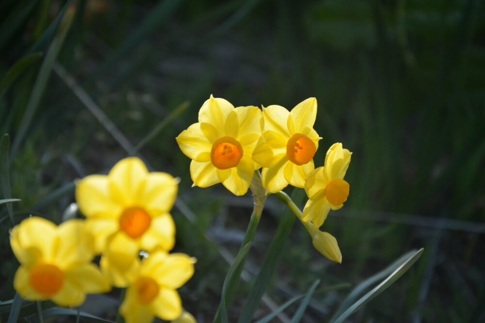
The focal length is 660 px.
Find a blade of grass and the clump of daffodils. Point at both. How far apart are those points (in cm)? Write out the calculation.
Blade of grass: pixel (42, 78), depth ~ 44.8 cm
Clump of daffodils: pixel (269, 152), depth ~ 29.3 cm
Gap in the image plane ~ 15.7 cm
Depth gap = 44.8 - 29.3 = 15.5 cm
Total distance = sqrt(gap in the image plane**2 + depth gap**2) = sqrt(15.7**2 + 15.5**2) = 22.1 cm
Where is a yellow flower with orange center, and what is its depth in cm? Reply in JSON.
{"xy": [128, 214], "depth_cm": 24.8}
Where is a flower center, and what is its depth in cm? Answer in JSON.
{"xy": [46, 279], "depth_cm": 24.5}
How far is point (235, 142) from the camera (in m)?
0.29
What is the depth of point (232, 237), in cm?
59.4
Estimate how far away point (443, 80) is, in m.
0.62
